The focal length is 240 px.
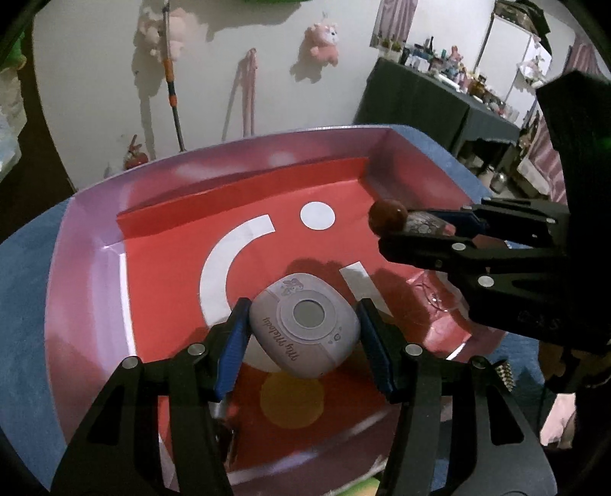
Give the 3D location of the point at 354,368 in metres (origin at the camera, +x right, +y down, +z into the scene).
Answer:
(0.035, 0.085, 0.142)

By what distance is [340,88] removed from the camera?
116.8cm

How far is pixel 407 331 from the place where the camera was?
16.2 centimetres

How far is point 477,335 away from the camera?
15.4cm

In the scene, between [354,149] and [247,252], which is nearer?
[247,252]

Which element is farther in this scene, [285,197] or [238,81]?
[238,81]

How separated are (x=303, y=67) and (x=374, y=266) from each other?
1223mm

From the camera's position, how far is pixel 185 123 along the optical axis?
94.8 centimetres

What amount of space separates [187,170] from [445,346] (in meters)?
0.250

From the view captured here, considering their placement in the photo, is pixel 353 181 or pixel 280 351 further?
pixel 353 181

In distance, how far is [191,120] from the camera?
3.130 ft

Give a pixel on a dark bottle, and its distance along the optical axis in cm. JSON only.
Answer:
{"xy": [225, 415], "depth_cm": 10.7}

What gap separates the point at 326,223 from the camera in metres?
0.213

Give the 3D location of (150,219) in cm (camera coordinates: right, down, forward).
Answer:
(-12.9, -2.0, 16.9)

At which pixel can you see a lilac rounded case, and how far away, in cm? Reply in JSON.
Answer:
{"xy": [305, 324], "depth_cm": 9.7}

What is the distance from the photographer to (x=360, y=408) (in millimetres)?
125

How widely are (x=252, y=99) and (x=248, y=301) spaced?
1175 millimetres

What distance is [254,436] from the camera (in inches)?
4.18

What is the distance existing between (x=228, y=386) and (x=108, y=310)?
14.2 cm

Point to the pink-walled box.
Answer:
[88, 244]
